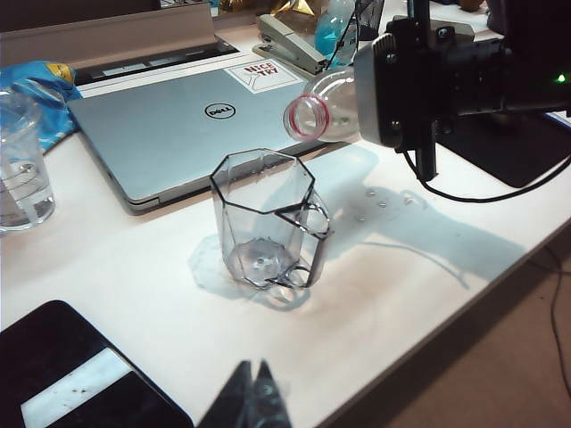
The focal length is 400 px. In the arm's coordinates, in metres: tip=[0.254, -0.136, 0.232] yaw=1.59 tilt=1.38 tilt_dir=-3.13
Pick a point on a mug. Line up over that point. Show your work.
Mug: at (268, 219)
Where the gripper would land: below the picture
Gap right in the picture ≈ -0.008 m
Gap up in the picture ≈ 0.174 m
Picture right, in the arm's axes = (cos(yaw), sin(yaw)) = (cos(1.59), sin(1.59)) = (-0.019, 1.000)
Picture up, in the arm's axes = (-sin(yaw), cos(yaw)) = (-1.000, -0.019)
Move = gap right · picture right + gap up · picture up = -0.008 · (-0.019, 1.000) + 0.174 · (-1.000, -0.019) = (-0.174, -0.011) m
Goal = tip + move = (0.254, -0.136) + (-0.174, -0.011) = (0.080, -0.147) m
Distance to move = √((-0.174)² + (-0.011)²) = 0.174 m
Lined up to begin with (within 0.02 m)? 0.174 ≥ 0.02, so no
